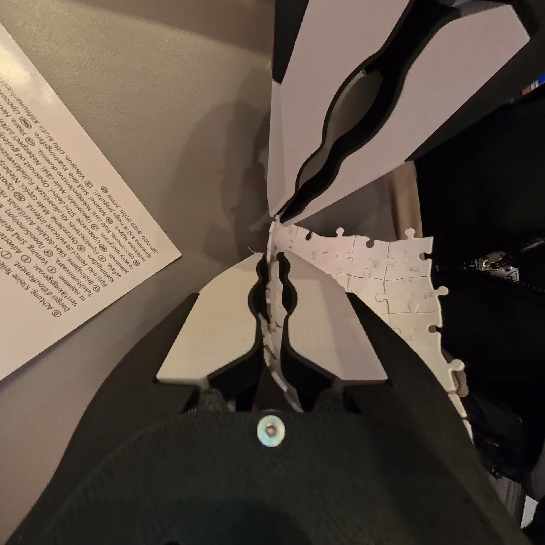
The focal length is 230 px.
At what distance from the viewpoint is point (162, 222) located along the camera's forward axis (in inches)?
4.53

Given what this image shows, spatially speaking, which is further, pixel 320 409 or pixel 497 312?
pixel 497 312

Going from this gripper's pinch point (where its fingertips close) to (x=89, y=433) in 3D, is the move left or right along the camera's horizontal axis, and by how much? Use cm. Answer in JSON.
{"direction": "left", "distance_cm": 4.2}

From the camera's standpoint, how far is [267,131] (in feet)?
0.506

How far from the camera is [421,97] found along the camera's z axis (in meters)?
0.076

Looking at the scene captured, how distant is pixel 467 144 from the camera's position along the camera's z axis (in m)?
0.252

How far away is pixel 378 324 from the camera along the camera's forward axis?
7.9cm

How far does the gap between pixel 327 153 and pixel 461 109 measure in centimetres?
11.7

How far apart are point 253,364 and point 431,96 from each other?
0.104 metres

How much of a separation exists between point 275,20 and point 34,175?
0.334 feet

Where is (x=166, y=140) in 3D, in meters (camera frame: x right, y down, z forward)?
(-0.054, -0.068, 0.117)

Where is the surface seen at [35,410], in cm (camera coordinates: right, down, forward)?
(-9.0, 5.3, 8.7)

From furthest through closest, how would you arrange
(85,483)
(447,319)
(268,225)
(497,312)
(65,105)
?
(447,319), (497,312), (268,225), (65,105), (85,483)

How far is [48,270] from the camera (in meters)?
0.090

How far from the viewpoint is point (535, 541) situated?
0.237 m

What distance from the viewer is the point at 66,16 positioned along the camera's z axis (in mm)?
95

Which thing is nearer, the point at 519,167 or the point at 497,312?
the point at 519,167

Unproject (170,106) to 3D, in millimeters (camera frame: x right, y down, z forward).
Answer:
(-53, -86, 119)

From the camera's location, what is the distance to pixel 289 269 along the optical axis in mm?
109

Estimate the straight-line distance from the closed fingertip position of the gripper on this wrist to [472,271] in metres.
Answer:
0.235

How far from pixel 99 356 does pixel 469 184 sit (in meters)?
0.346

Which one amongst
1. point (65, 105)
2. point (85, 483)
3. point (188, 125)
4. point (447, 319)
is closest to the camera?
point (85, 483)

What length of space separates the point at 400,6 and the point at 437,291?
0.137 meters

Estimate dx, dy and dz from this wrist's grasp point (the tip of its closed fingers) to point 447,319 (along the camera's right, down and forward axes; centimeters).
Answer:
(21.9, 7.0, 14.4)

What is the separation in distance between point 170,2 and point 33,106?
0.301 feet

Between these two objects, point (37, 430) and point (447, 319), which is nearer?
point (37, 430)

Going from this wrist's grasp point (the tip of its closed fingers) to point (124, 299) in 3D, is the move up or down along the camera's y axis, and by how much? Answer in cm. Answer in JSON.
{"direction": "down", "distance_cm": 2.3}
